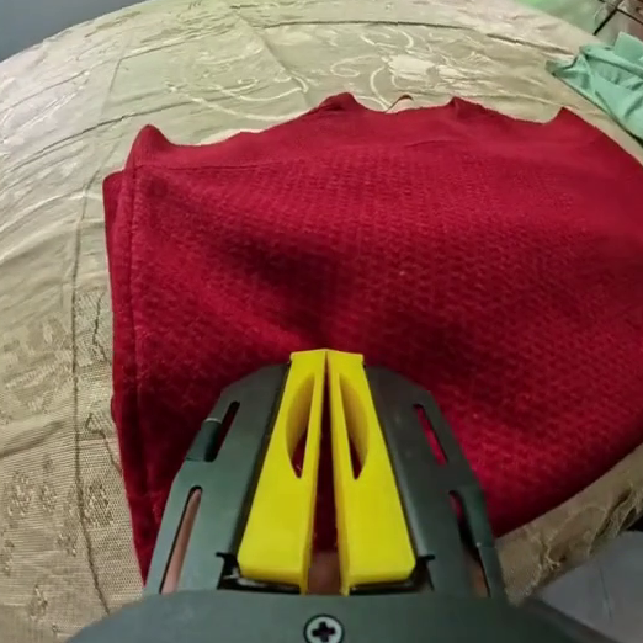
1. Would pixel [349, 121] be more than 44cm from the camera in this shot? Write 1 for yes and 0 for no.
0
2. Range to pixel [212, 616]? Answer in centimeters. No need to be exact. Leave out the unit.
4
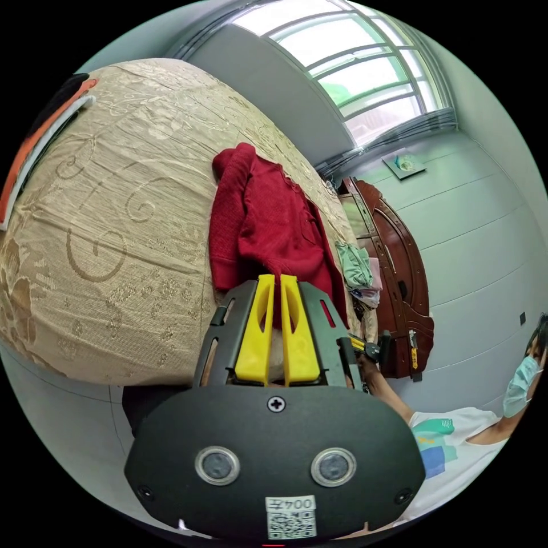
3. Would pixel [370, 185] be more than 110cm from the camera in this shot? Write 1 for yes and 0 for no.
1
4. Range to pixel [348, 237]? Answer in centimeters. No need to be exact. Leave out the unit.
137
